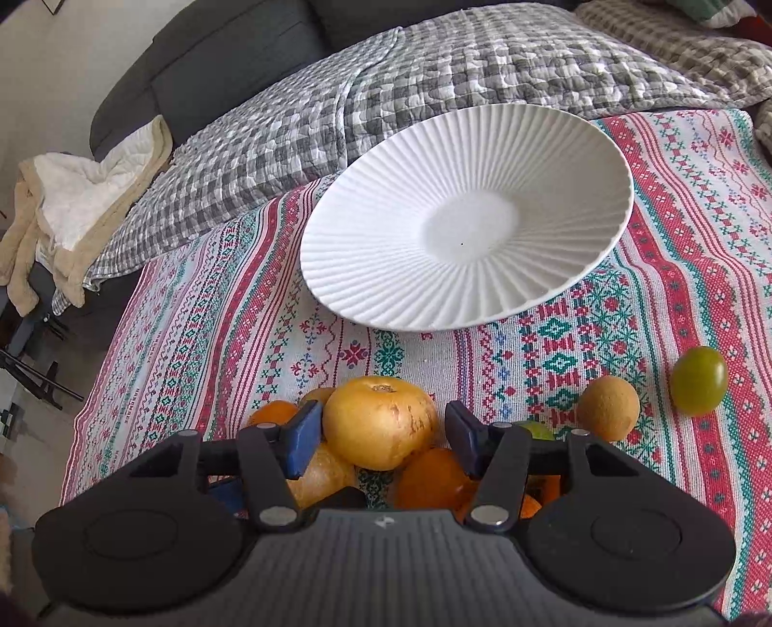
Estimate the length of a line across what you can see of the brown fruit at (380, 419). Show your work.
Physical size: about 4.1 cm
Edges: (380, 377), (380, 470)
Size in pixels = 470 - 377 = 93 px
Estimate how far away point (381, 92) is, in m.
0.31
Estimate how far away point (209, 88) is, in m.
0.75
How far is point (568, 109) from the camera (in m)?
0.23
